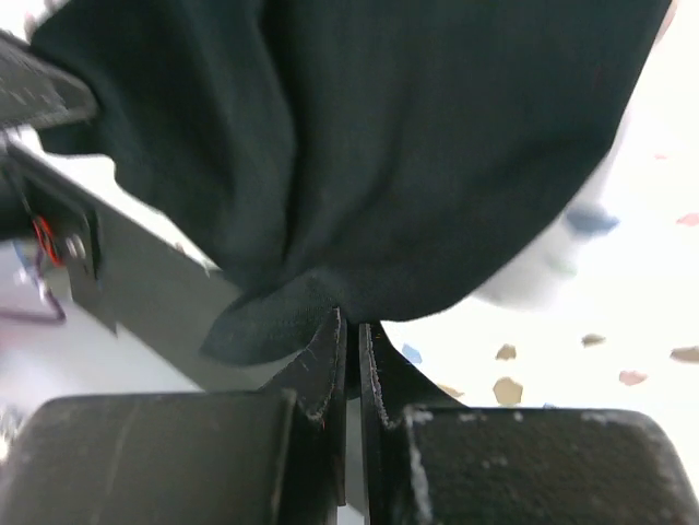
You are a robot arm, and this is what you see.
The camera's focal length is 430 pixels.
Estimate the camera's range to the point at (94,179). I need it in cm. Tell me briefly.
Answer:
The point at (94,179) has a depth from the camera of 32.2 cm.
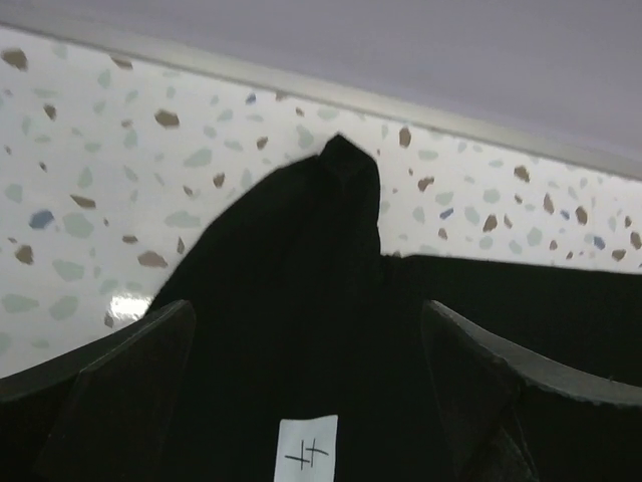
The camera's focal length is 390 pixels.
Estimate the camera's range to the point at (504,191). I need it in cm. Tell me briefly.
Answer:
The point at (504,191) has a depth from the camera of 37.7 cm.
